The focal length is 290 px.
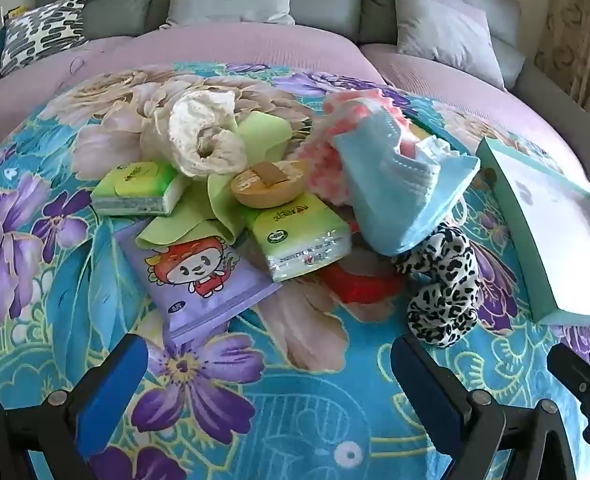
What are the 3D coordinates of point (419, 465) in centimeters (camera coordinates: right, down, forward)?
(6.9, 11.6, 10.5)

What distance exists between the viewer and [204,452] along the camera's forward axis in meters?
0.102

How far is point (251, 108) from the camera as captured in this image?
292 millimetres

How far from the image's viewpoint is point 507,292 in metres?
0.187

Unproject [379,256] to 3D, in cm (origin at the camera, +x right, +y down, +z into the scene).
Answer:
(5.4, 1.0, 17.6)

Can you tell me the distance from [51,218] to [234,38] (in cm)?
56.1

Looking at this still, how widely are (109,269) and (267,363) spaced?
0.375ft

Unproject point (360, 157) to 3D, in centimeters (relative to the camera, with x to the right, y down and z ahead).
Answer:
(3.7, -4.6, 15.2)

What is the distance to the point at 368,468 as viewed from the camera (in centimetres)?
10.4

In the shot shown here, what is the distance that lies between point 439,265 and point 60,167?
32.3 cm

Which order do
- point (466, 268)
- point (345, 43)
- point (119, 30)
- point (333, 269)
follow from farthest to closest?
1. point (119, 30)
2. point (345, 43)
3. point (333, 269)
4. point (466, 268)

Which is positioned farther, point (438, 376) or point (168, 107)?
point (168, 107)

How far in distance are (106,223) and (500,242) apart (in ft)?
1.097

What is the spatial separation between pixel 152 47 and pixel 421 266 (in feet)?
2.255

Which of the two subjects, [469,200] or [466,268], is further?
[469,200]

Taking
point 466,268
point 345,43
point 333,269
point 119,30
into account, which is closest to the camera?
point 466,268

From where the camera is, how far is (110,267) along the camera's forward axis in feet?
0.506

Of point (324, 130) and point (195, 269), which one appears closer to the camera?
point (195, 269)

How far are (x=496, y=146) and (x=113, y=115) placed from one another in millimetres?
465

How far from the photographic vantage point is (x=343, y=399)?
127mm

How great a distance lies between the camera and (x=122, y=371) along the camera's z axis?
3.03 inches

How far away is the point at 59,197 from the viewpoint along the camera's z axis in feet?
0.601

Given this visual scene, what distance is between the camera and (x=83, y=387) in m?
0.060
